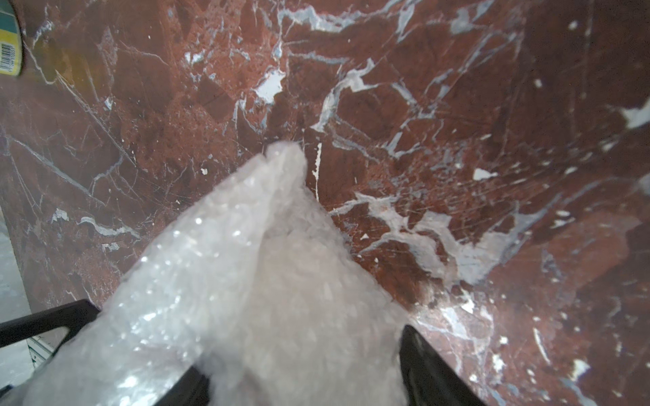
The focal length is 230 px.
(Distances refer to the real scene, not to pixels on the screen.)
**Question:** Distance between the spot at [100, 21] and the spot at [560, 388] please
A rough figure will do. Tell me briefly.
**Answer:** My estimate is 374mm.

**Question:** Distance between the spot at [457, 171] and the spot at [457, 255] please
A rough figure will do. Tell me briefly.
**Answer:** My estimate is 38mm.

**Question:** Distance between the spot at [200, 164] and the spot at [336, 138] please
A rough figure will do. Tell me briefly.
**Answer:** My estimate is 108mm.

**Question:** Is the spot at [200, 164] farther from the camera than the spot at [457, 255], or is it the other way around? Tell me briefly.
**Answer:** I think the spot at [200, 164].

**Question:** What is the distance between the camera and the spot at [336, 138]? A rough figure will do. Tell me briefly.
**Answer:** It's roughly 125mm from the lens.

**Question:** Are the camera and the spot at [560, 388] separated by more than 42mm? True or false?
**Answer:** true

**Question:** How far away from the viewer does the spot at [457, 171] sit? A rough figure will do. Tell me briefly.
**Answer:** Maybe 104mm.

